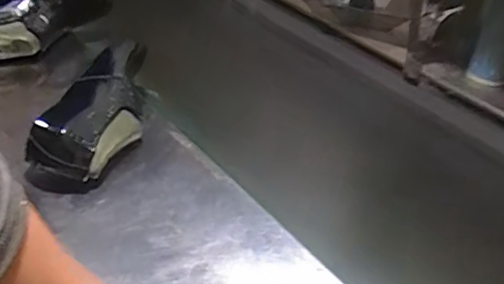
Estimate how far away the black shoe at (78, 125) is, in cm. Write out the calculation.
Edges: (146, 47), (28, 181)
Actual size across the view ≈ 23.4 cm
Size in the image = √((146 - 28)² + (181 - 47)²) = 179 px
Focal length ≈ 540 px
Distance = focal length × actual size / size in the image = 540 × 23.4 / 179 = 70.6 cm
